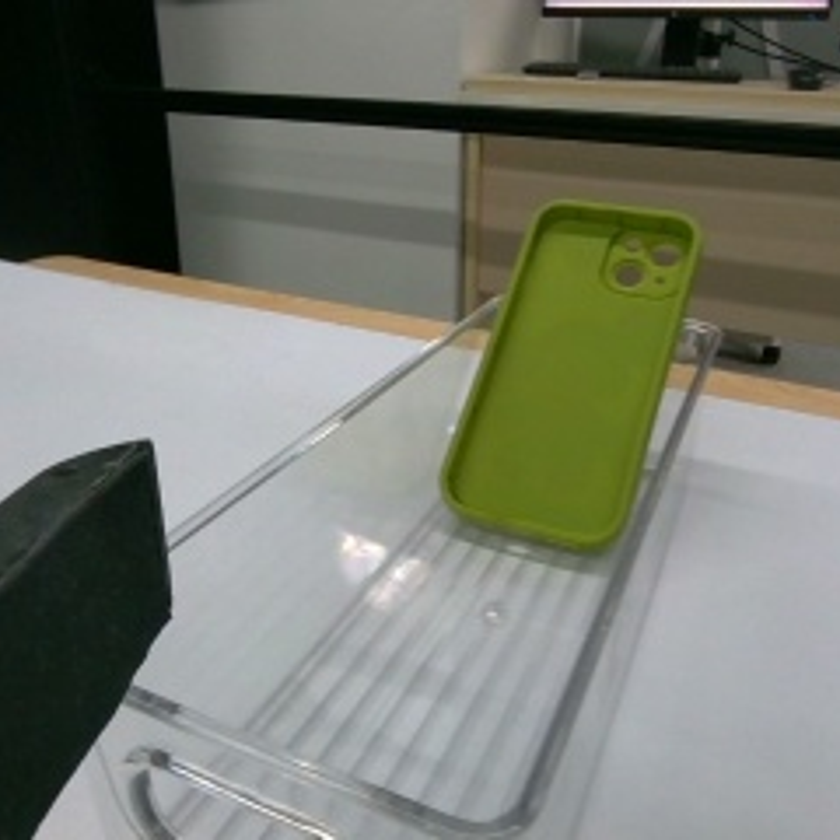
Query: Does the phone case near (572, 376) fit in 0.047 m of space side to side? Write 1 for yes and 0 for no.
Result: 0
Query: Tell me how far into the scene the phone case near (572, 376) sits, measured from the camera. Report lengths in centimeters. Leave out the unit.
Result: 31.5
